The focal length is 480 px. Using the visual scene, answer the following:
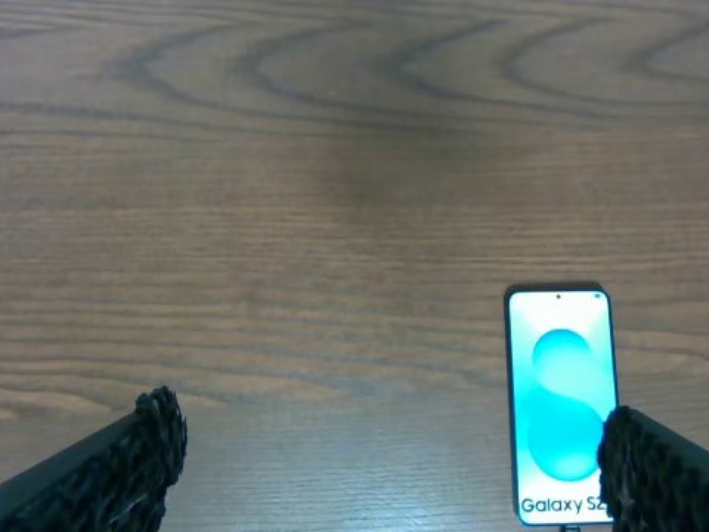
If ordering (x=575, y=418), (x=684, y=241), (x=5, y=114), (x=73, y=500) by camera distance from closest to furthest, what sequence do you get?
(x=73, y=500) < (x=575, y=418) < (x=684, y=241) < (x=5, y=114)

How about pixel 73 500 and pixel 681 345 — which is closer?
pixel 73 500

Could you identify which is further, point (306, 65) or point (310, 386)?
point (306, 65)

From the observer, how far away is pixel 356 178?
358mm

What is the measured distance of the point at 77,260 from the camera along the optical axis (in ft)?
1.158

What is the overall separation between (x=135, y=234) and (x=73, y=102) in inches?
4.52

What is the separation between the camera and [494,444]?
1.059 feet

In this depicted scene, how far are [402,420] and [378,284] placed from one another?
0.095 meters

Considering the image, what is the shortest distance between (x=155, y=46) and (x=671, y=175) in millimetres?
411

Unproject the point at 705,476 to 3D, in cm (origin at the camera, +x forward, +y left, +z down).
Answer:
(6.7, -5.2, 3.1)

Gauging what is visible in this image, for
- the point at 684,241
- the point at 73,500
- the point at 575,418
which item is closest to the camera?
the point at 73,500

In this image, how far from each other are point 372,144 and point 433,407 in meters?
0.196

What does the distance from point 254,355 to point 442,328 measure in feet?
0.433

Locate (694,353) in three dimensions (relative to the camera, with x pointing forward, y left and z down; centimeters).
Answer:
(32.9, -24.8, 6.4)

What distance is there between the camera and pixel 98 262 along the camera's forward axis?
35.2 centimetres

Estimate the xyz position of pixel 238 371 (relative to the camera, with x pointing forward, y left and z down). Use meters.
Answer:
(0.336, 0.079, 0.073)

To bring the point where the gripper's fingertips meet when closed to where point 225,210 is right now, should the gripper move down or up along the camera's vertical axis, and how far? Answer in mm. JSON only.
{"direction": "up", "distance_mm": 74}

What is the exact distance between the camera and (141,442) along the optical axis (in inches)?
3.59

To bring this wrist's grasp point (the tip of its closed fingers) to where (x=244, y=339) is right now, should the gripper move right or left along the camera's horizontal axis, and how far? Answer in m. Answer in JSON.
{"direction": "left", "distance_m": 0.082}

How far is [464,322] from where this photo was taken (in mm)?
338

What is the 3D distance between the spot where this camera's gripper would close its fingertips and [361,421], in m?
0.244

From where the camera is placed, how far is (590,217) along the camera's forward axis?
13.70 inches

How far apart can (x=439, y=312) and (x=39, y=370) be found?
277 millimetres

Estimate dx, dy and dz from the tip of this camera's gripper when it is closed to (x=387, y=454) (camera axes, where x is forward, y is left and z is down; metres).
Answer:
(0.229, -0.016, 0.094)

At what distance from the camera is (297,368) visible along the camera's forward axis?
33.6cm

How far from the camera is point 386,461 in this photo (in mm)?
323
